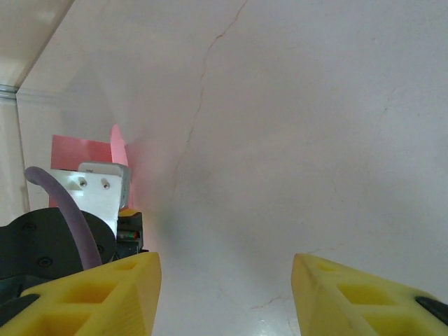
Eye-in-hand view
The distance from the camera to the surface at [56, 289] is 0.067 meters.
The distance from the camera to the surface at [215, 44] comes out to 0.265 meters.
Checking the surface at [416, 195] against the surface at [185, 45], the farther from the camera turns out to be the surface at [185, 45].
